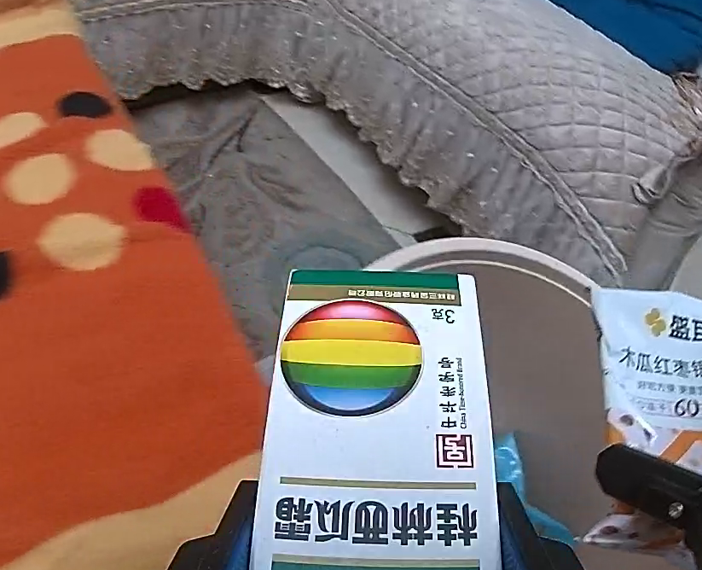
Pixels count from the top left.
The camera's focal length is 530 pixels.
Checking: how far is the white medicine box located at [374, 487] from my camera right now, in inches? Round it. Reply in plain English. The range from the camera to the white medicine box located at [374, 487] is 4 inches.
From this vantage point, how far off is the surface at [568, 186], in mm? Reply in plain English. In this image, the depth of the surface at [568, 186] is roughly 616 millimetres.
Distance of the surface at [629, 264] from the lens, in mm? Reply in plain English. In this image, the depth of the surface at [629, 264] is roughly 605 millimetres.
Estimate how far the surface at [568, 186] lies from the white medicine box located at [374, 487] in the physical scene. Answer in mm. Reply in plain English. Straight-line distance, the white medicine box located at [374, 487] to the surface at [568, 186]: 605 millimetres.
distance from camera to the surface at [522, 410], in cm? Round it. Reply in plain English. The depth of the surface at [522, 410] is 41 centimetres.
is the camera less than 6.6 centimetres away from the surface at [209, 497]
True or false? False
